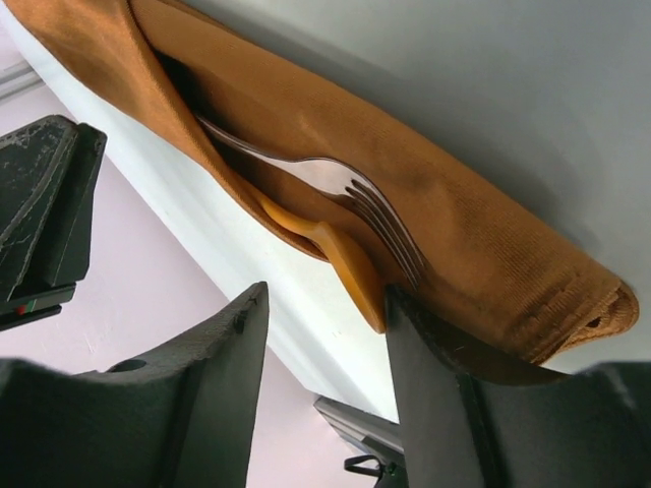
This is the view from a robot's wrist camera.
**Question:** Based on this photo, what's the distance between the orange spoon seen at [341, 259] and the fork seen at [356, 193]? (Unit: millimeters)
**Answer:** 25 mm

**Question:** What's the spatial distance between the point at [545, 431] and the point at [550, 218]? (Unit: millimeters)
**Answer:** 65 mm

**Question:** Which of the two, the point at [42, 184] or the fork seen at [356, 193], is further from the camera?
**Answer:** the point at [42, 184]

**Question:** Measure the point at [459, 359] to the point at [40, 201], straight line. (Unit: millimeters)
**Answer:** 171 mm

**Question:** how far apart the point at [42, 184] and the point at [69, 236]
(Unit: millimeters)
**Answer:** 27 mm

